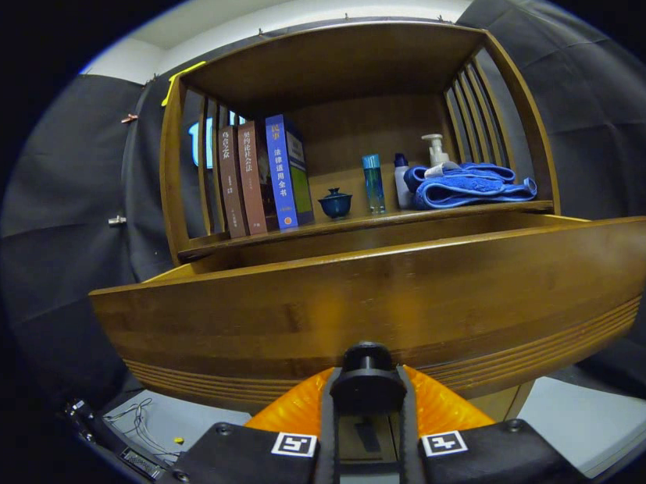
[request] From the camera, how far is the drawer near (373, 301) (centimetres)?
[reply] I'd say 12.2 centimetres.
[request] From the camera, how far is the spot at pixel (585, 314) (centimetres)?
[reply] I'd say 9.9 centimetres.
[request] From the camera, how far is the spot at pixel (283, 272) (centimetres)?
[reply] I'd say 12.7 centimetres.
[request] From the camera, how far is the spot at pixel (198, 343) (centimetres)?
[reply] I'd say 14.4 centimetres.
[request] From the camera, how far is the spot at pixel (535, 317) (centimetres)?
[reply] I'd say 10.8 centimetres.
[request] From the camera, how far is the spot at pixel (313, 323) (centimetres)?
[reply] I'd say 12.8 centimetres.
